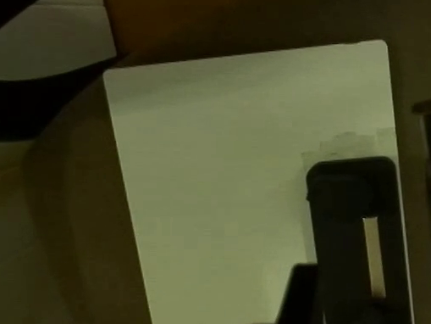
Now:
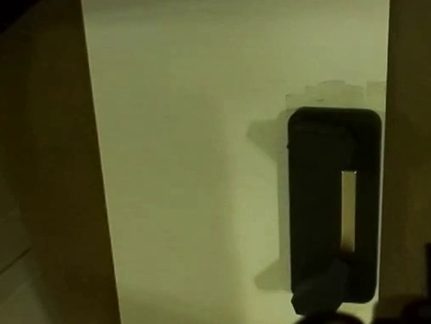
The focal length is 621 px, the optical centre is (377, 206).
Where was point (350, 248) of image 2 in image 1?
[381, 293]
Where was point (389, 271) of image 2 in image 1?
[424, 313]
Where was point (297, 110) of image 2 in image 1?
[314, 166]
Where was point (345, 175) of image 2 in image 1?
[366, 222]
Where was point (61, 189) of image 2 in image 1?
[101, 272]
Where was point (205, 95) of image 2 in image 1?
[226, 164]
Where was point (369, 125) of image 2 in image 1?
[384, 171]
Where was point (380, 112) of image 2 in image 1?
[393, 157]
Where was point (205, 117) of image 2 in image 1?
[228, 184]
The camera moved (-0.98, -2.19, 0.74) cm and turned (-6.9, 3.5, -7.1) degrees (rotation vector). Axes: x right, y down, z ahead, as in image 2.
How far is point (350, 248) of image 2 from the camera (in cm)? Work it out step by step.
Match in image 1: (381, 293)
Lens distortion: small
Without the rotation = (381, 293) rotated by (6.9, -3.5, 7.1) degrees = (337, 215)
Shift in y = 215 - 248 = -33 px
Pixels from centre = 215 - 206 = 9 px
Depth = (focal length * move down - pixels from centre * move ahead) / shift = (621 * (-2.19) - 9 * 0.74) / (-33) = (-1359.99 - 6.66) / (-33) = -1366.65 / (-33) = 41.4 cm
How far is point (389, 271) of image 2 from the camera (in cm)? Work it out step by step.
Match in image 1: (424, 313)
Lens distortion: small
Without the rotation = (424, 313) rotated by (6.9, -3.5, 7.1) degrees = (377, 240)
Shift in y = 240 - 271 = -31 px
Pixels from centre = 240 - 206 = 34 px
Depth = (focal length * move down - pixels from centre * move ahead) / shift = (621 * (-2.19) - 34 * 0.74) / (-31) = (-1359.99 - 25.16) / (-31) = -1385.15 / (-31) = 44.7 cm
